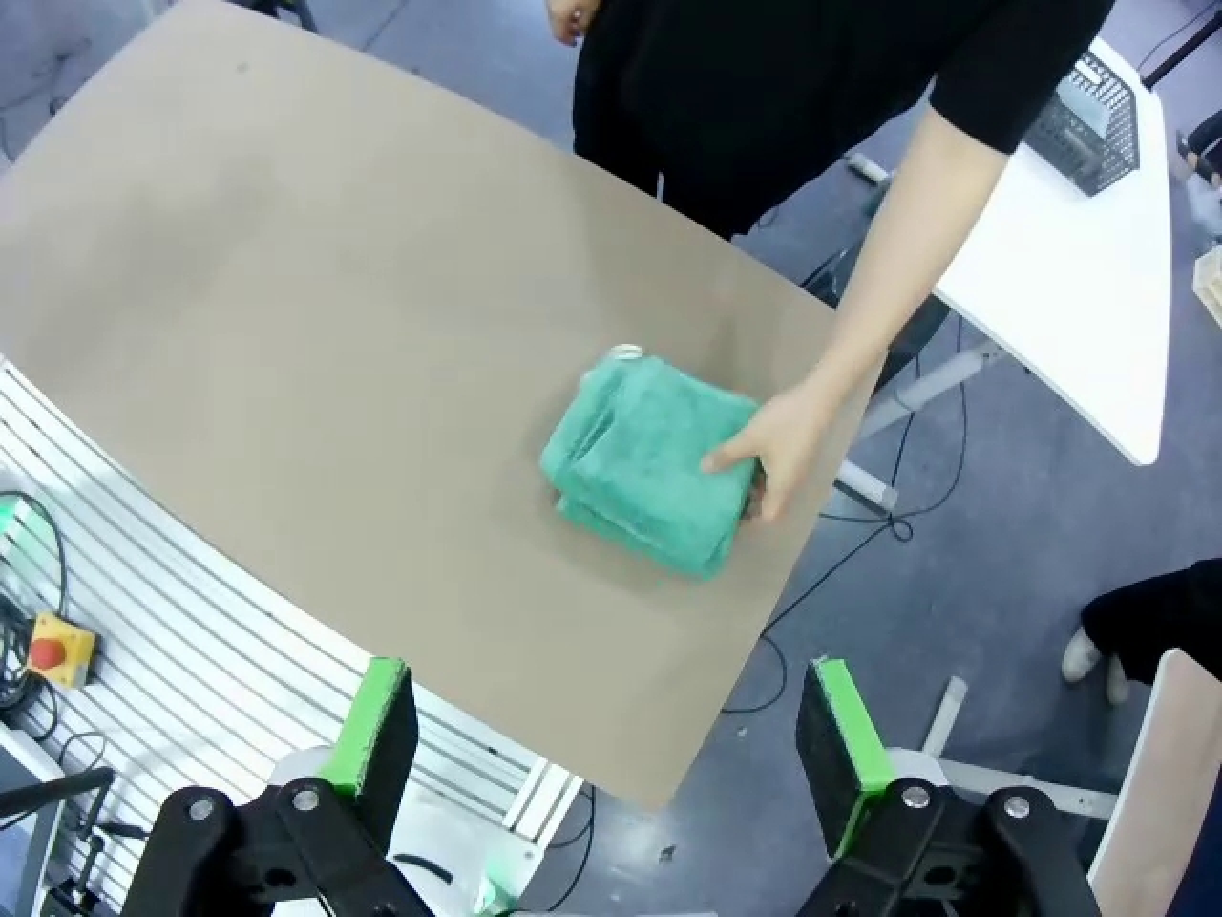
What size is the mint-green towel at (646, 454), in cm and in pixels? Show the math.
Physical size ≈ 19.0 cm
Endpoints: (564, 418), (746, 499)
Size in pixels = sqrt((746 - 564)^2 + (499 - 418)^2) = 199 px
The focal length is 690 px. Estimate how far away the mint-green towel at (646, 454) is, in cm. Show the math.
Depth = focal length * physical size / size in pixels = 690 * 19.0 / 199 = 65.9 cm
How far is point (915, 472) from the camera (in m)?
1.76
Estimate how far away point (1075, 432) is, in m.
1.92
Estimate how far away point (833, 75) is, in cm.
56.4
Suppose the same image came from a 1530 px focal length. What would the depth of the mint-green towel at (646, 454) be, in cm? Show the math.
Depth = focal length * physical size / size in pixels = 1530 * 19.0 / 199 = 146.1 cm
